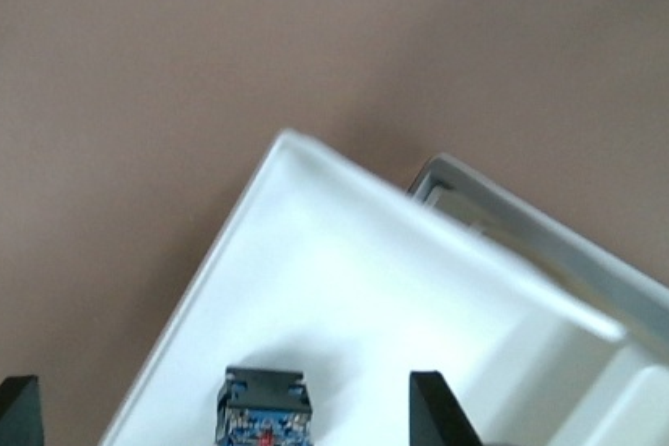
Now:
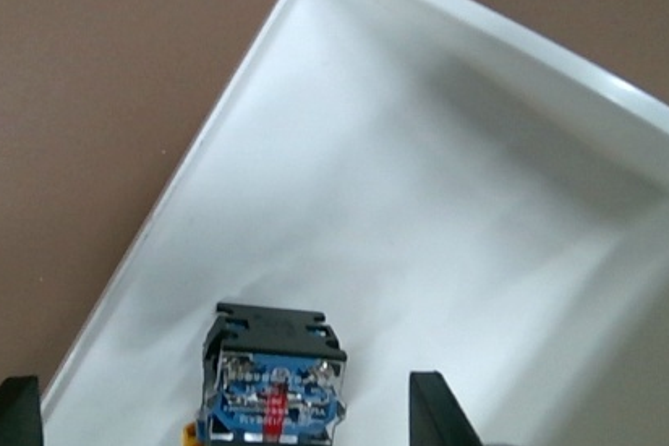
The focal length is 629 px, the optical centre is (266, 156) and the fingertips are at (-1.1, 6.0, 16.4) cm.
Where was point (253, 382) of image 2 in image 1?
[248, 428]
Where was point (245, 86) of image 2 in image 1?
[240, 223]
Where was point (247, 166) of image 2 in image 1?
[245, 276]
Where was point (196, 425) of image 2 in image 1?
out of view
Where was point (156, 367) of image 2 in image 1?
[185, 411]
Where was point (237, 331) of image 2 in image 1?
[238, 391]
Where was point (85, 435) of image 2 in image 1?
out of view
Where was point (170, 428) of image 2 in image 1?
out of view
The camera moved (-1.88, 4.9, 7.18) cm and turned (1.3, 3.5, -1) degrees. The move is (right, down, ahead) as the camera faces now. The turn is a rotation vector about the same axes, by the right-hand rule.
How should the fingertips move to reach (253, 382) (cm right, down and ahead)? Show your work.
Same point in image 1: (248, 428)
Lens distortion: small
Corrected for the turn = (248, 428) rotated by (-1.3, -3.5, 1) degrees = (204, 446)
Shift in y = 446 - 382 = 64 px
Pixels from centre = 446 - 156 = 290 px
Depth = (focal length * move down - pixels from centre * move ahead) / shift = (629 * 4.9 - 290 * 7.18) / 64 = (3082.1 - 2082.2) / 64 = 999.9 / 64 = 15.6 cm
Right of the camera = (x - centre x) * depth / focal length = (253 - 266) * 15.6 / 629 = -0.3 cm
Down from the camera = (y - centre y) * depth / focal length = (382 - 156) * 15.6 / 629 = 5.6 cm
Offset = (right, down, depth) - fingertips = (-0.3, 5.6, 15.6) - (-1.1, 6.0, 16.4) = (0.8, -0.4, -0.8) cm
Between the fingers? yes
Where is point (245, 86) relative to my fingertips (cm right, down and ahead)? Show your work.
Same point in image 1: (240, 223)
Lens distortion: small
Corrected for the turn = (240, 223) rotated by (-1.3, -3.5, 1) degrees = (200, 237)
Shift in y = 237 - 86 = 151 px
Pixels from centre = 237 - 156 = 81 px
Depth = (focal length * move down - pixels from centre * move ahead) / shift = (629 * 4.9 - 81 * 7.18) / 151 = (3082.1 - 581.58) / 151 = 2500.52 / 151 = 16.6 cm
Right of the camera = (x - centre x) * depth / focal length = (245 - 266) * 16.6 / 629 = -0.6 cm
Down from the camera = (y - centre y) * depth / focal length = (86 - 156) * 16.6 / 629 = -1.8 cm
Offset = (right, down, depth) - fingertips = (-0.6, -1.8, 16.6) - (-1.1, 6.0, 16.4) = (0.5, -7.8, 0.2) cm
Between the fingers? no
